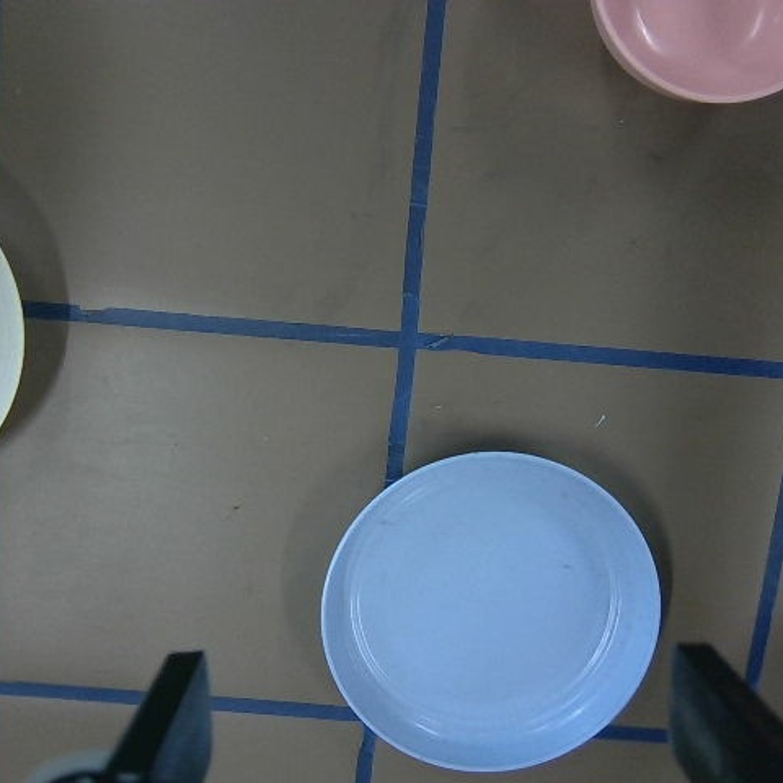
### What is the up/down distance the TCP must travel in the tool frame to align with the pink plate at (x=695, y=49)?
0.222 m up

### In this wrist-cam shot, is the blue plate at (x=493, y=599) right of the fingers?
yep

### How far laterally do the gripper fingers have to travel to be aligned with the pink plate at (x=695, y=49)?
0.162 m right

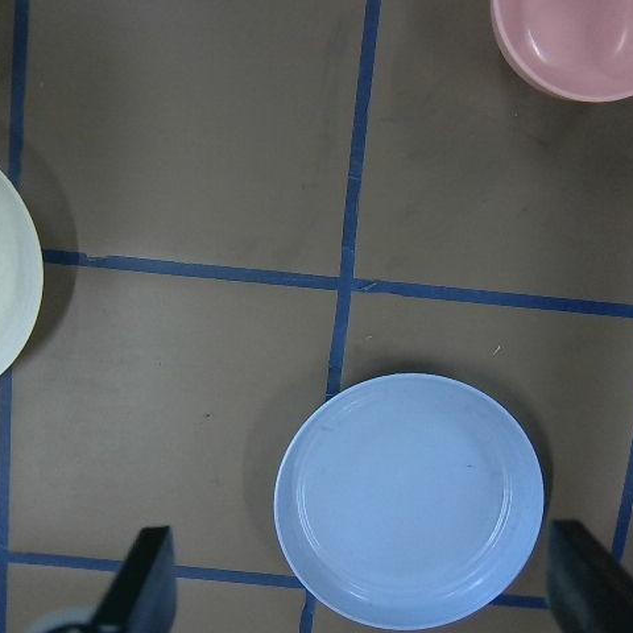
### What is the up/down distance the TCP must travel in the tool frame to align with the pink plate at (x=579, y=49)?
0.220 m up

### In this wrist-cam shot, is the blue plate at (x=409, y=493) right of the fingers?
yep

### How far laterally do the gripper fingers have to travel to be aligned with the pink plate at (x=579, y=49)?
0.176 m right

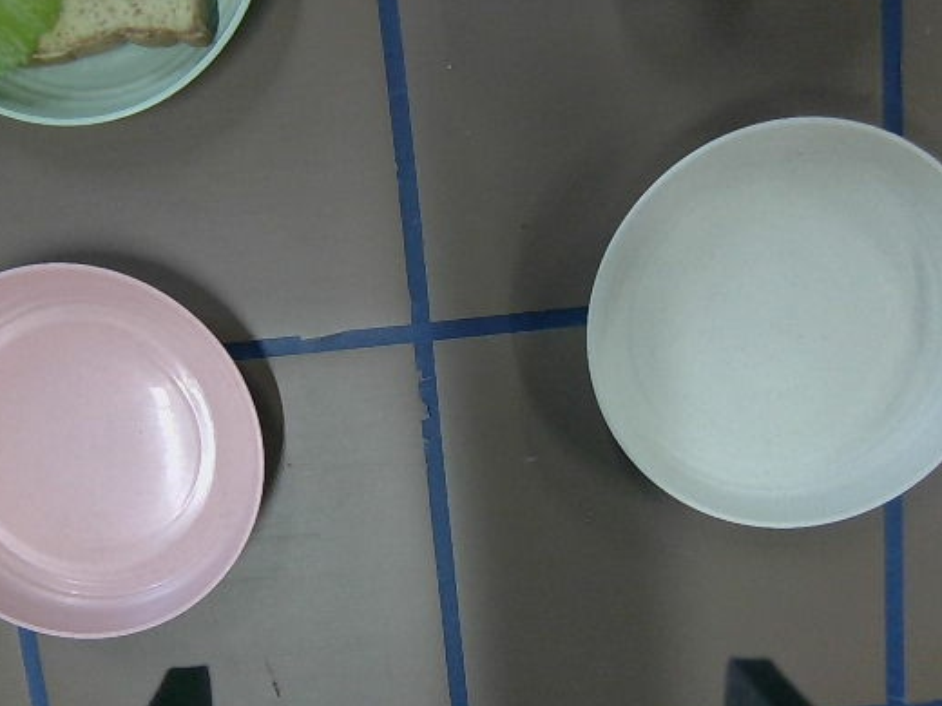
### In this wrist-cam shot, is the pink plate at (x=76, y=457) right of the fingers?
nope

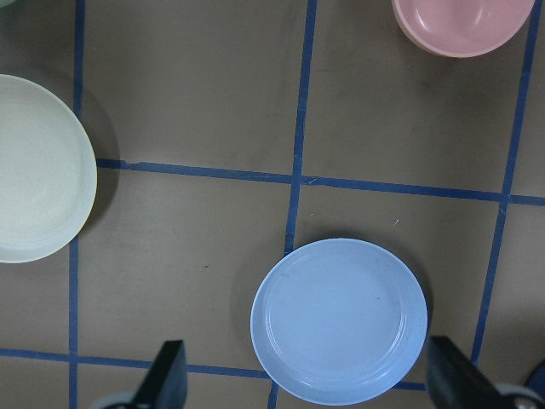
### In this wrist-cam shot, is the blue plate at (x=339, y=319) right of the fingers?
yep

